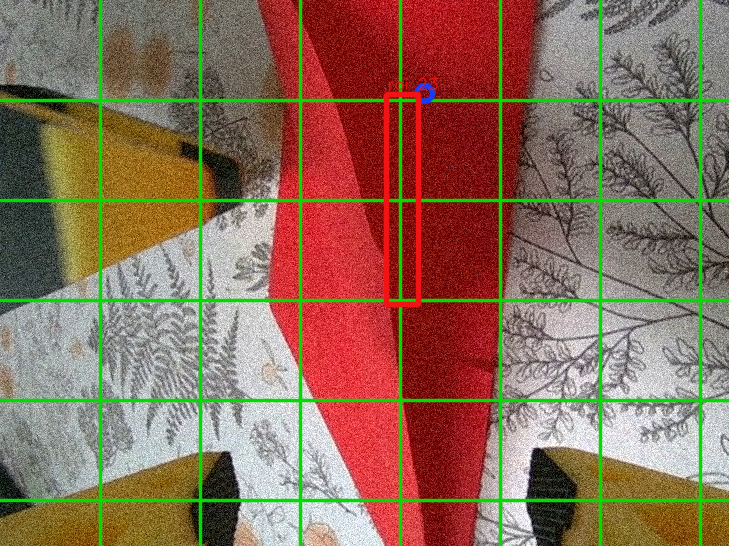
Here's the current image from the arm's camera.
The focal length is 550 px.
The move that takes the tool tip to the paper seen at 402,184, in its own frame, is 0.2 inches to the right, 1.1 inches up and 3.0 inches forward.
